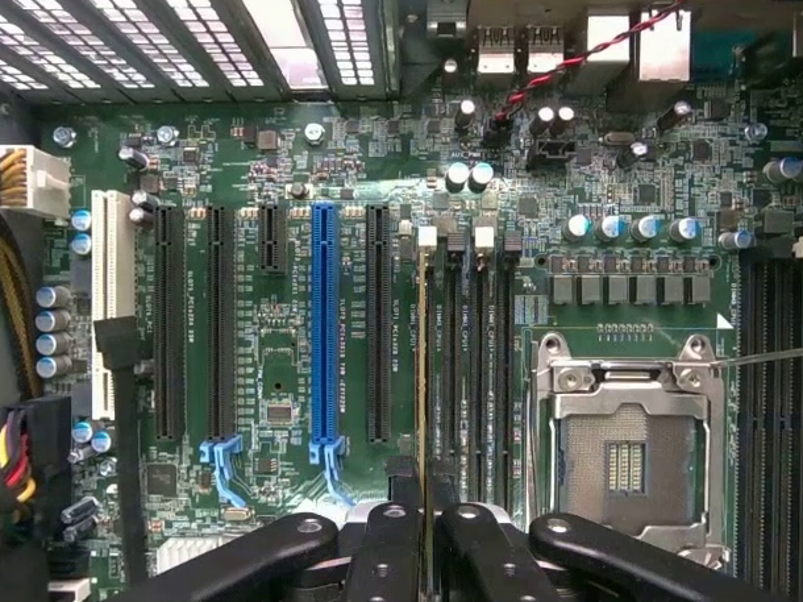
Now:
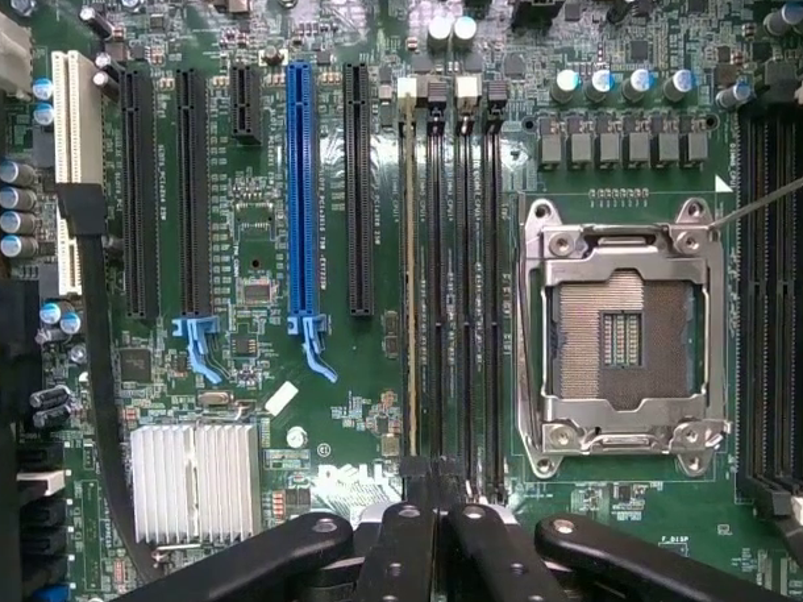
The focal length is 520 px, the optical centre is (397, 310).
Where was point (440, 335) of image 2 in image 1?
[453, 461]
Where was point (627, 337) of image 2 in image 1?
[631, 465]
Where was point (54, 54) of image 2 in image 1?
[94, 192]
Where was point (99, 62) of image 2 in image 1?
[135, 199]
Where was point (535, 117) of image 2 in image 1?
[547, 254]
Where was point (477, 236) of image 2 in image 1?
[490, 366]
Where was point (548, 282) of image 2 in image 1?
[557, 415]
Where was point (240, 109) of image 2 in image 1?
[267, 246]
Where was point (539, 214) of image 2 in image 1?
[549, 345]
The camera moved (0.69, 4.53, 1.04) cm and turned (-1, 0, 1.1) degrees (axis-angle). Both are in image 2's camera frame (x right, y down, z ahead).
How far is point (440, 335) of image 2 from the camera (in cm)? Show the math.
Match in image 1: (453, 461)
Lens distortion: small
With the camera's turn undone = (453, 461) rotated by (1, 0, -1.1) degrees = (456, 450)
Parallax in y = 450 - 335 = 115 px
Pixels from centre = 450 - 310 = 140 px
Depth = (focal length · move down - pixels from centre · move ahead) / parallax = (520 · 4.53 - 140 · 1.04) / 115 = (2355.6 - 145.6) / 115 = 2210 / 115 = 19.2 cm
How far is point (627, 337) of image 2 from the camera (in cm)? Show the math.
Match in image 1: (631, 465)
Lens distortion: small
With the camera's turn undone = (631, 465) rotated by (1, 0, -1.1) degrees = (633, 451)
Parallax in y = 451 - 337 = 114 px
Pixels from centre = 451 - 310 = 141 px
Depth = (focal length · move down - pixels from centre · move ahead) / parallax = (520 · 4.53 - 141 · 1.04) / 114 = (2355.6 - 146.64) / 114 = 2208.96 / 114 = 19.4 cm
